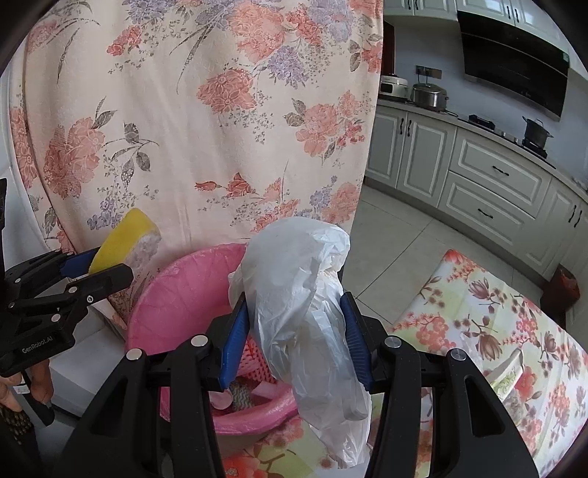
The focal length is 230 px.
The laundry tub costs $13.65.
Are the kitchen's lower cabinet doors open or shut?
Shut
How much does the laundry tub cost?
The laundry tub costs $13.65.
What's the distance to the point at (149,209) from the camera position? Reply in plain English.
The camera is separated from the point at (149,209) by 11.0 inches.
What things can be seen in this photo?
There is a white plastic bag, a pink tub, a floral curtain, a floral-patterned cloth, black robot grippers, kitchen cabinets and pots on a counter.
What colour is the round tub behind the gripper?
Pink
